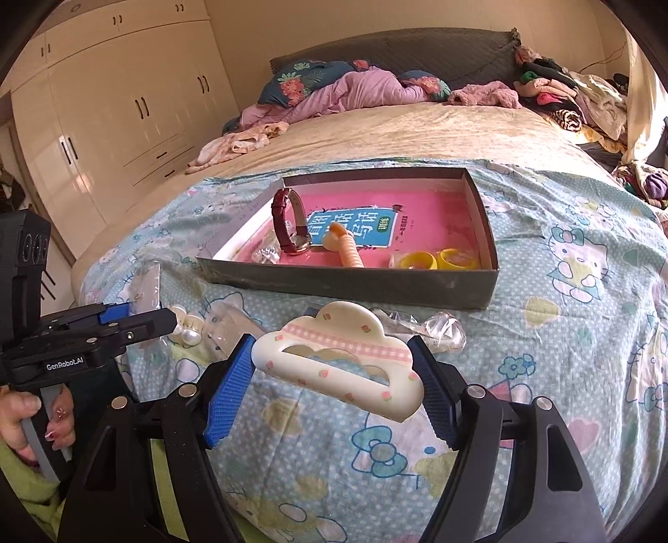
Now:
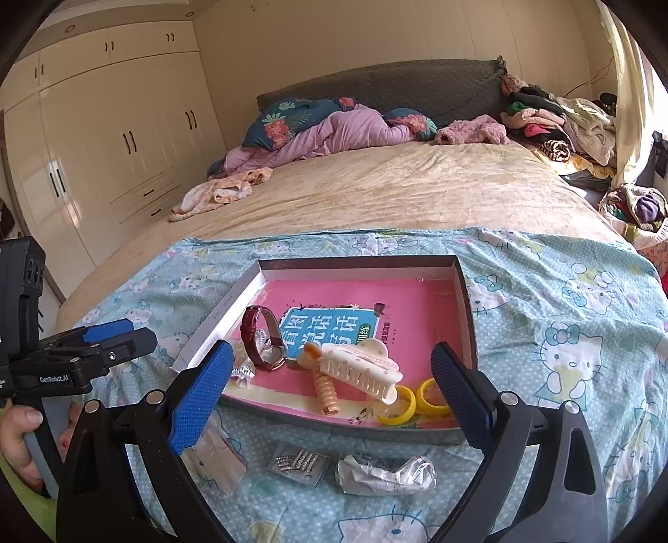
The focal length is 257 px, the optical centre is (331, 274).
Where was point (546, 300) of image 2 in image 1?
[551, 213]
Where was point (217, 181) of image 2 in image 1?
[234, 135]
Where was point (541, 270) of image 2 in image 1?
[545, 193]
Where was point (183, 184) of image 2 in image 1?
[197, 145]
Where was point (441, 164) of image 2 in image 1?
[454, 118]
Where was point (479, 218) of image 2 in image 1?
[488, 156]
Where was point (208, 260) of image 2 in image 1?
[230, 191]
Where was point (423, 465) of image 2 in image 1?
[450, 320]
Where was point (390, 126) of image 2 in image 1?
[405, 87]
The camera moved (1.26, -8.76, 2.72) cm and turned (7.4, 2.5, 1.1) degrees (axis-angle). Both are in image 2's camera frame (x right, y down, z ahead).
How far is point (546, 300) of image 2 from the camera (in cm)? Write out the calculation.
Match in image 1: (551, 213)
Lens distortion: too large to triangulate
Depth by eye ≈ 23.6 cm
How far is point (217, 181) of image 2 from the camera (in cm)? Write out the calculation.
Match in image 1: (234, 135)
Lens distortion: too large to triangulate
Depth by eye ≈ 109.4 cm
